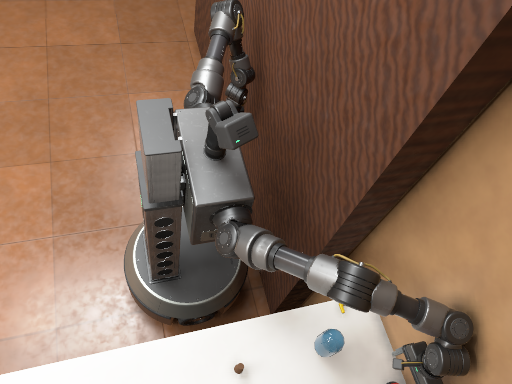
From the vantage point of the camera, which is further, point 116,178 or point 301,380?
point 116,178

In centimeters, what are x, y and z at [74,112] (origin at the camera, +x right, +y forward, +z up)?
(-105.9, 247.7, 46.4)

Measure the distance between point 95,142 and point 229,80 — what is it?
0.843 meters

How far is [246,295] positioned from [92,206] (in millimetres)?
916

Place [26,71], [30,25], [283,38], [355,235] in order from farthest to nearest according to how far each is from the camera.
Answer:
1. [30,25]
2. [26,71]
3. [283,38]
4. [355,235]

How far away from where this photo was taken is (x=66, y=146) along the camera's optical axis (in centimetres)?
235.2

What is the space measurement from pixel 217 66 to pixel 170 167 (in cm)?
50.8

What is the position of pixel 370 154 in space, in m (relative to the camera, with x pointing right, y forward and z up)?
(0.277, 1.025, 0.091)

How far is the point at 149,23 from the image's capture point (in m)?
2.972

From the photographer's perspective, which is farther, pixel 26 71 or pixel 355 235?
pixel 26 71

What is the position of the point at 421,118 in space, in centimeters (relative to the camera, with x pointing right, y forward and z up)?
(32.5, 83.2, 14.4)

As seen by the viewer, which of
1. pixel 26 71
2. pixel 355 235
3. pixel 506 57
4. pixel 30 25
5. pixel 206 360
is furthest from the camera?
pixel 30 25

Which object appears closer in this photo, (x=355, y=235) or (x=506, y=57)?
(x=506, y=57)

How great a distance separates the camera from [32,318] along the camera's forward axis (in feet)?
6.158

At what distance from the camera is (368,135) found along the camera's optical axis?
102.2cm

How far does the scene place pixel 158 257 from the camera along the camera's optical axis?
1587 millimetres

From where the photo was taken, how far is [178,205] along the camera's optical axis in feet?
4.190

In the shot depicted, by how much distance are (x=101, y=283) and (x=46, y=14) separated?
1.945 meters

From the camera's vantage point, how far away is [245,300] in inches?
82.05

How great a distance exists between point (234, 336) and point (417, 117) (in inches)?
31.45

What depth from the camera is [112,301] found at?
6.472ft

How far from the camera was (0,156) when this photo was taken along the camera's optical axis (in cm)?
225.1

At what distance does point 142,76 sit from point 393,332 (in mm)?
2162
